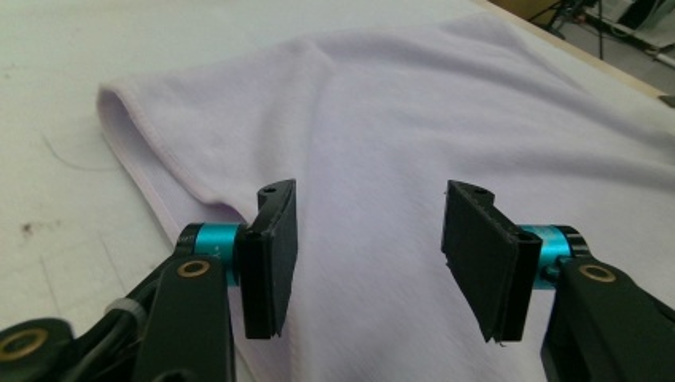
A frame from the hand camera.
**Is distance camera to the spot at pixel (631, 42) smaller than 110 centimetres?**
No.

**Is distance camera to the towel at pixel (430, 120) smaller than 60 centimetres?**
Yes.

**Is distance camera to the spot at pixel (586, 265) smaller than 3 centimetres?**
No.

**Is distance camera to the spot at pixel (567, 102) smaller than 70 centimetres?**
Yes.

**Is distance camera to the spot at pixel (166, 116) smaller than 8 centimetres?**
No.

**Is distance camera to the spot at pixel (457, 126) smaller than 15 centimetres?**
No.

